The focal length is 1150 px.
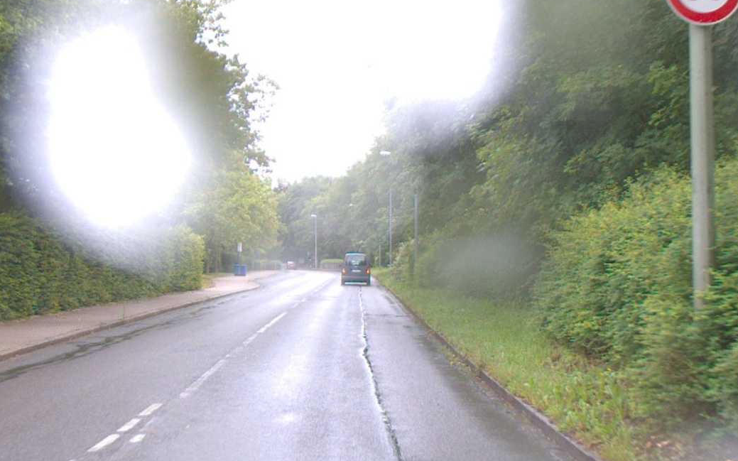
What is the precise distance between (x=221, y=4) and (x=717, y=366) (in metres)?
36.5

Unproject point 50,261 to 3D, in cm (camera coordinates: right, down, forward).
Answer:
(-784, 72, 2799)

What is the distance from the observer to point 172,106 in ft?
130

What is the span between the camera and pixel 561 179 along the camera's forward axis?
20477mm

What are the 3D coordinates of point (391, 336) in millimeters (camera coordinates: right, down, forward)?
(427, 1912, 21660)

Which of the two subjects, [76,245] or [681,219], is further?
[76,245]

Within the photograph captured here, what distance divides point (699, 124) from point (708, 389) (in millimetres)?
12331

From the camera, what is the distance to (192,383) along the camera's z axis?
13327 millimetres

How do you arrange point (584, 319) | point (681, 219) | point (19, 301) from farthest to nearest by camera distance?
point (19, 301)
point (584, 319)
point (681, 219)

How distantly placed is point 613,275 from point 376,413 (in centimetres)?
284

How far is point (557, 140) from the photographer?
749 inches

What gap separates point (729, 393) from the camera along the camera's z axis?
7.27 metres

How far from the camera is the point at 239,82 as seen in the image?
41.5 meters

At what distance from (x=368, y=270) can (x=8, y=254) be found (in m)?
43.6

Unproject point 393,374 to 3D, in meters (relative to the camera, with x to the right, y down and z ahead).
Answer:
(0.31, 1.75, 14.58)

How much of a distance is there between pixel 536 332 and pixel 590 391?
5.32m

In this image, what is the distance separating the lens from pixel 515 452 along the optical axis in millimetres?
9033

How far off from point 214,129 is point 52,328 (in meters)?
18.5

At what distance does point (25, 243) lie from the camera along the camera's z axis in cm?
2599

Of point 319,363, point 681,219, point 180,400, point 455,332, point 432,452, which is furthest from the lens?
point 455,332

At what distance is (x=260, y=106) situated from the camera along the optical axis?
136 ft

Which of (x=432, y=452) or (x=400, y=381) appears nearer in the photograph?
(x=432, y=452)

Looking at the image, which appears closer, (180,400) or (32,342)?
(180,400)
